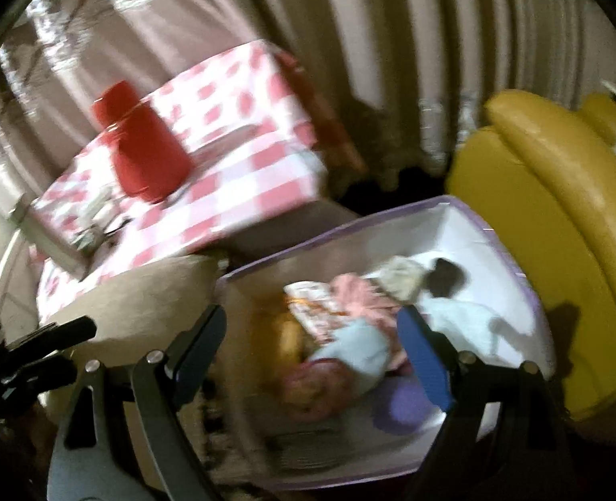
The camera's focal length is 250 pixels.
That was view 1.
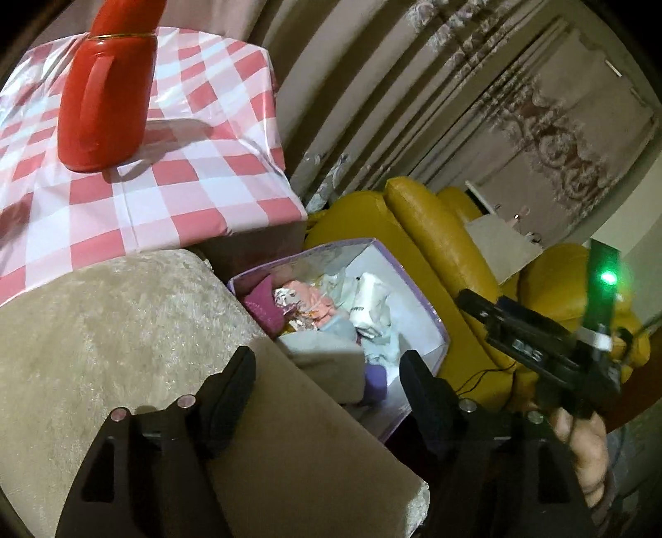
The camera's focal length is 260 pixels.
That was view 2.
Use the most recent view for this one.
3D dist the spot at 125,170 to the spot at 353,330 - 38.0 cm
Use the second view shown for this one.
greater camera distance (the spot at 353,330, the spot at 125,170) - the spot at 353,330
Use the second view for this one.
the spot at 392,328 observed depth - 47.3 cm
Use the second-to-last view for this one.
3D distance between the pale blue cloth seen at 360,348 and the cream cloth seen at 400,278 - 12.7 cm
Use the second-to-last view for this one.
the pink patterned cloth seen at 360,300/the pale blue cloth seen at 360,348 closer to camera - the pale blue cloth
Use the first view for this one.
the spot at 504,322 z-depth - 21.6 cm
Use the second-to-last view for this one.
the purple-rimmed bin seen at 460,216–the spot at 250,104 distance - 44.7 cm
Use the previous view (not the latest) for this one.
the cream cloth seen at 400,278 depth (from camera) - 31.7 cm
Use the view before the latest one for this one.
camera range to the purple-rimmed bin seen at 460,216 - 25.3 cm
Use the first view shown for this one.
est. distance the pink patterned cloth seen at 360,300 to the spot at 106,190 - 60.1 cm
